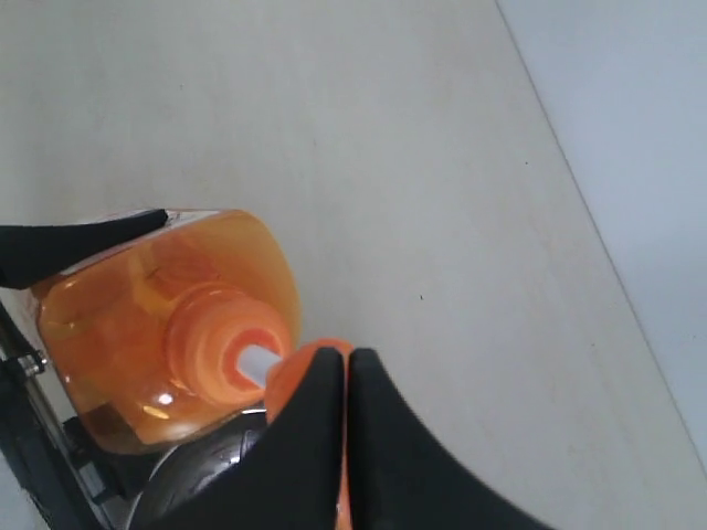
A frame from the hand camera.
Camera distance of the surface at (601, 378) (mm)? Roughly 438 mm from the viewpoint.
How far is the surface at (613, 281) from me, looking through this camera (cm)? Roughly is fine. Maybe 47 cm.
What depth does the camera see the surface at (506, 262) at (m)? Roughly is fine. The camera is 0.45 m from the surface at (506, 262).
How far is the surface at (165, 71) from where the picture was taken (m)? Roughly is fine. Maybe 0.44 m.
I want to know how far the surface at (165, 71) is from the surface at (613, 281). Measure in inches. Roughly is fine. Around 16 in.
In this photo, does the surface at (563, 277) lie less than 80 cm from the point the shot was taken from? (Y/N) Y
